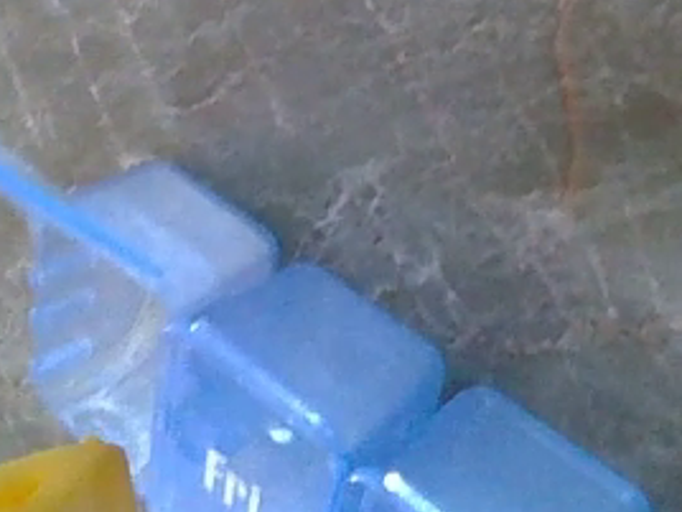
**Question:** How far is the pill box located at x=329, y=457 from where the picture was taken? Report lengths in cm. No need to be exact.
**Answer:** 10 cm

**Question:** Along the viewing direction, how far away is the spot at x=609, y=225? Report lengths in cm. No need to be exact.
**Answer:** 10 cm

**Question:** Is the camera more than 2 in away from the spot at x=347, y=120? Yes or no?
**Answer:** yes

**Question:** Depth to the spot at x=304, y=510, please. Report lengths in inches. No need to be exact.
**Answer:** 4 in

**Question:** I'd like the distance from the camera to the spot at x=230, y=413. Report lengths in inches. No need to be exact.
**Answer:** 4 in

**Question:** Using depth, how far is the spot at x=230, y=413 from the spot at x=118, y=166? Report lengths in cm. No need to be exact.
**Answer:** 6 cm

